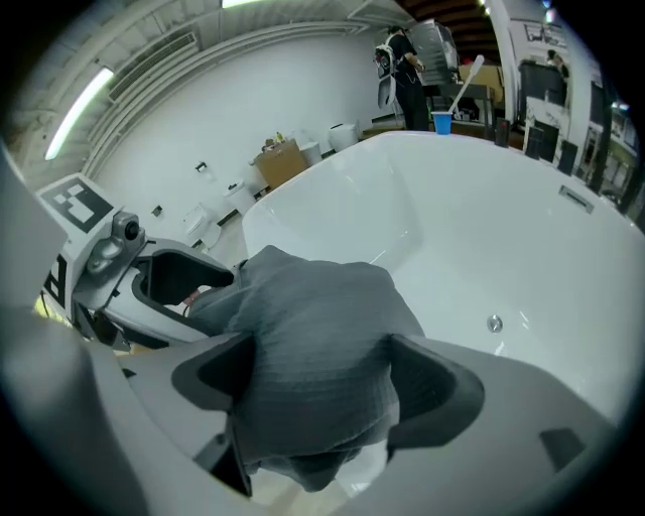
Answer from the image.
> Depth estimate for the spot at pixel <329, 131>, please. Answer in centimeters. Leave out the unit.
231.5
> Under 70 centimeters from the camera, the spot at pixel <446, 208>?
yes
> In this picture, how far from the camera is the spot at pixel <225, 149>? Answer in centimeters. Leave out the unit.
189.8
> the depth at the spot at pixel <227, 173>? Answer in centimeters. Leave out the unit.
213.0
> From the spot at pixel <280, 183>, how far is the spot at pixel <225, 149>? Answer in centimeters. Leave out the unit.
121.2
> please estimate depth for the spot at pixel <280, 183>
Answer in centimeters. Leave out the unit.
196.1
